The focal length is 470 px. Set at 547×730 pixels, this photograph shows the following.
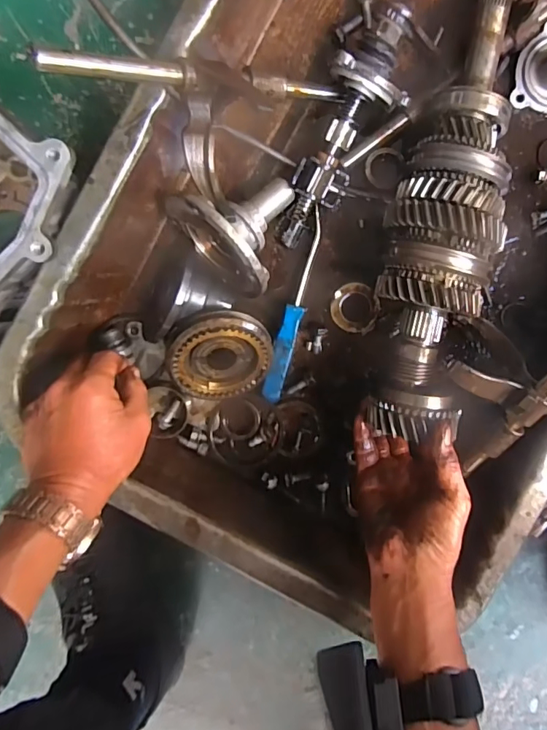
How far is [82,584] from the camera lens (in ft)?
1.577

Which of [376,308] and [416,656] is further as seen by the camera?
[376,308]

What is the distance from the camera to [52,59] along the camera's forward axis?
0.295m

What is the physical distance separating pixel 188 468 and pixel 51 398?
140 mm

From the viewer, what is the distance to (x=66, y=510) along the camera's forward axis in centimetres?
36.8

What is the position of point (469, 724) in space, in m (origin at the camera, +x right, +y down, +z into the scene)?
(0.127, 0.219, 0.319)

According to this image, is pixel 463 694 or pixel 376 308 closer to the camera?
pixel 463 694

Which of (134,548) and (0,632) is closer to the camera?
(0,632)

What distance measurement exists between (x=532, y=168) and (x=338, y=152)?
19.3 centimetres

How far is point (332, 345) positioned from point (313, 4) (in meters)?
0.332

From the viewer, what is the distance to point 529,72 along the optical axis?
37.6 cm

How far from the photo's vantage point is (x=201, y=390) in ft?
1.537

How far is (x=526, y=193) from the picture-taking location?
16.28 inches

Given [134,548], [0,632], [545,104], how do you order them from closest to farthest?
[0,632], [545,104], [134,548]

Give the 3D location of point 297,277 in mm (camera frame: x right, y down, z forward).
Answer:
(27, -91, 459)

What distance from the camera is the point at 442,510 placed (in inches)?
13.98

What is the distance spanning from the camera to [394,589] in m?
0.361

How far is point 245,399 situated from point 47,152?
267mm

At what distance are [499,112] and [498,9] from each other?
0.322ft

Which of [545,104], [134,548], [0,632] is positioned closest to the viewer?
[0,632]

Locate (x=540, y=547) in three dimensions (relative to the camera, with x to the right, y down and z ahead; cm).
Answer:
(28.0, 18.3, 48.8)

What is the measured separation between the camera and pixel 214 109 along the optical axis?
36.6 cm

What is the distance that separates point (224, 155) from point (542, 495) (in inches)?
16.37
